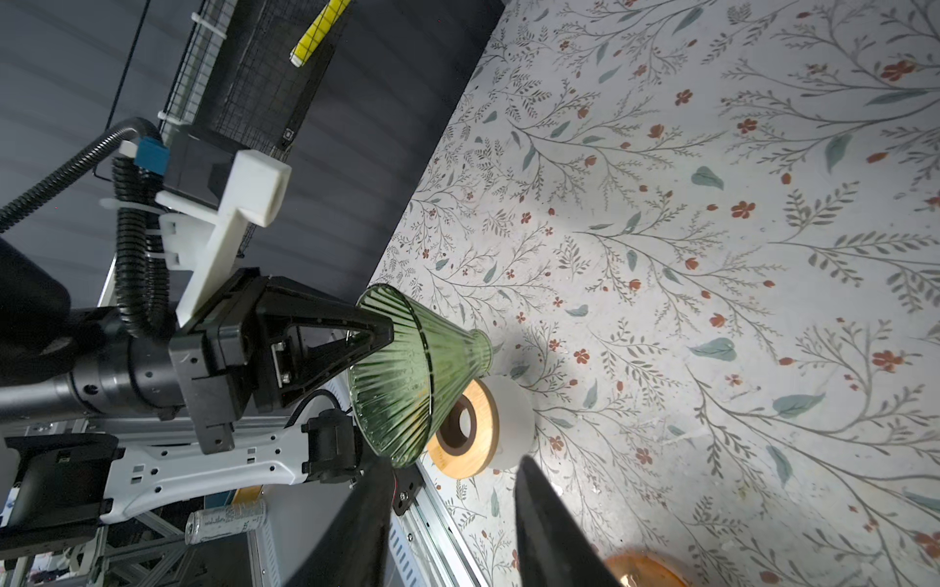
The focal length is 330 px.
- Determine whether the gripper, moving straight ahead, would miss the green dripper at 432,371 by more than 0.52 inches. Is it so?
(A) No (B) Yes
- B
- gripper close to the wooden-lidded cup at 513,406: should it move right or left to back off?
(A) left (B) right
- A
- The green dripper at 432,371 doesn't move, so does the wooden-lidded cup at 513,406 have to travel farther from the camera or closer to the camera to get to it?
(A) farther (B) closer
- B
